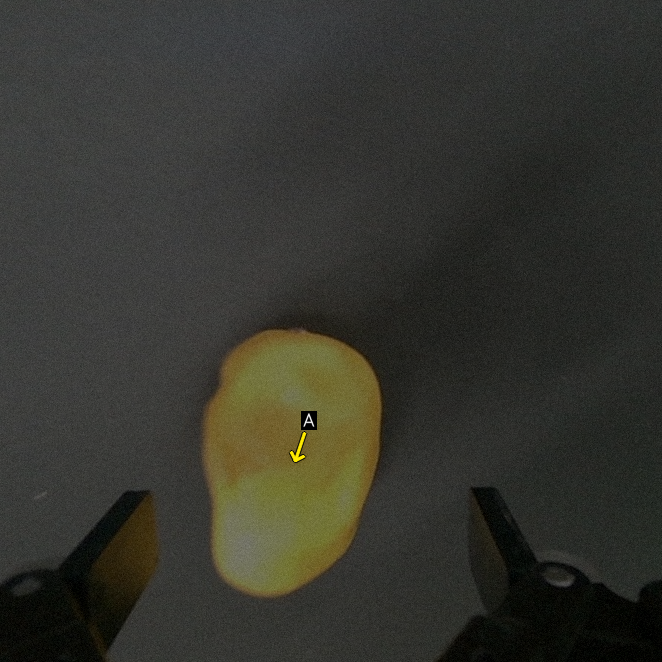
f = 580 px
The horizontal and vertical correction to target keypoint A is 7mm to the left and 15mm up.
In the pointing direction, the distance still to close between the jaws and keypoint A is 16mm.
